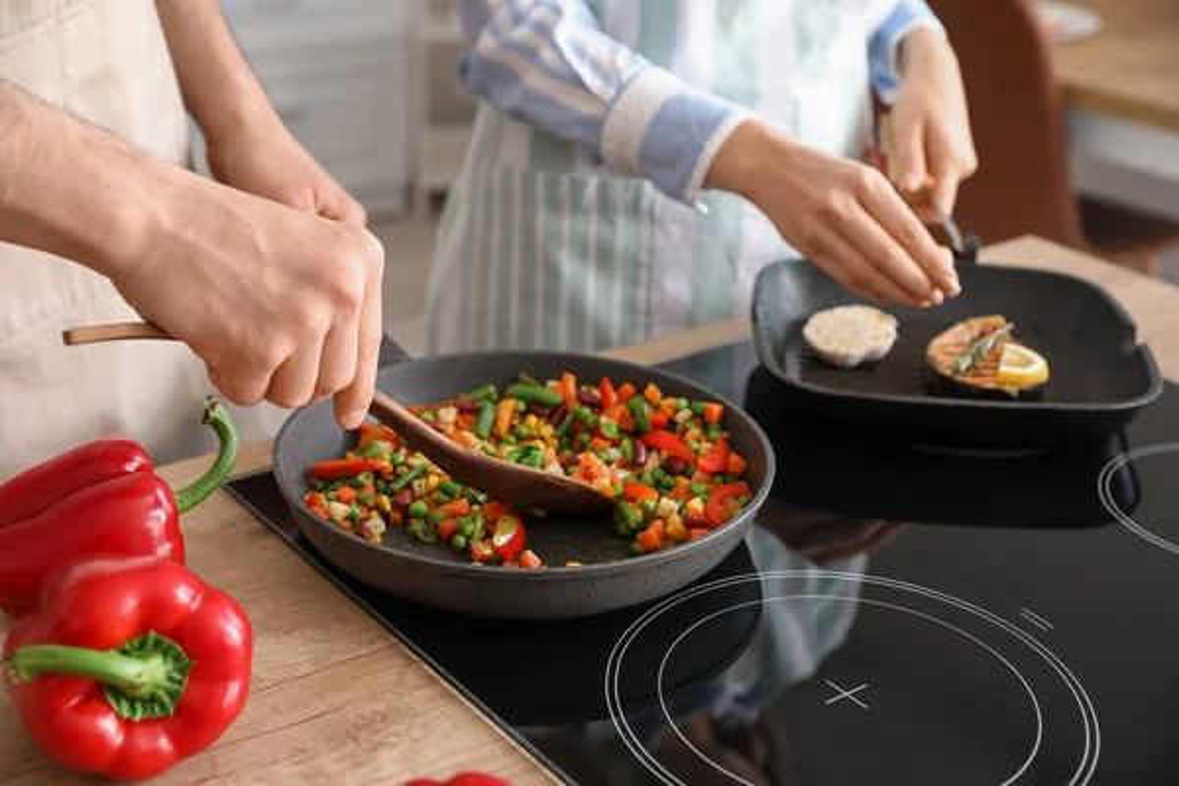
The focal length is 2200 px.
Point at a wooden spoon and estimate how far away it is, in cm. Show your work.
Position in the image: (427, 445)
Endpoints: (65, 331), (608, 511)
Apparent size = sqrt((608 - 65)**2 + (511 - 331)**2) = 572 px
Actual size ~ 32.3 cm
Distance = focal length * actual size / apparent size = 2200 * 32.3 / 572 = 124.2 cm
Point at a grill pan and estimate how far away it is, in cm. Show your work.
Position in the image: (965, 423)
Endpoints: (757, 340), (1162, 380)
Apparent size = sqrt((1162 - 757)**2 + (380 - 340)**2) = 407 px
Actual size ~ 27.4 cm
Distance = focal length * actual size / apparent size = 2200 * 27.4 / 407 = 148.1 cm
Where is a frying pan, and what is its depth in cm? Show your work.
Position in the image: (545, 533)
Endpoints: (278, 482), (749, 521)
Apparent size = sqrt((749 - 278)**2 + (521 - 482)**2) = 473 px
Actual size ~ 25.2 cm
Distance = focal length * actual size / apparent size = 2200 * 25.2 / 473 = 117.2 cm
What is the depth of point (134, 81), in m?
1.376
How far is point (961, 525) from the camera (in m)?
1.320
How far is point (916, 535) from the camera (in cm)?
130.5
